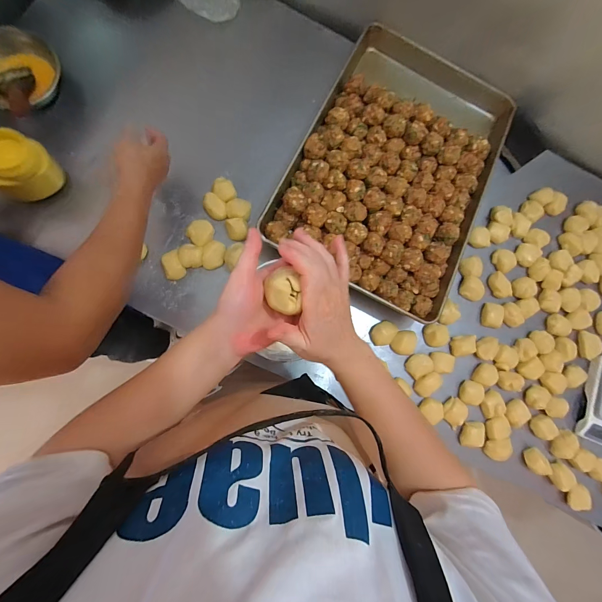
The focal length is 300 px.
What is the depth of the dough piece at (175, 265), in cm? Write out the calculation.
Edge pixels: (166, 252), (179, 280)
Real size ≈ 6.0 cm
Apparent size = √((179 - 166)² + (280 - 252)²) = 31 px
Distance = focal length · real size / apparent size = 300 · 6.0 / 31 = 58.1 cm
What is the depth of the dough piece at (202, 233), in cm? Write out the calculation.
Edge pixels: (186, 233), (214, 233)
Real size ≈ 5.7 cm
Apparent size = 214 - 186 = 28 px
Distance = focal length · real size / apparent size = 300 · 5.7 / 28 = 61.1 cm
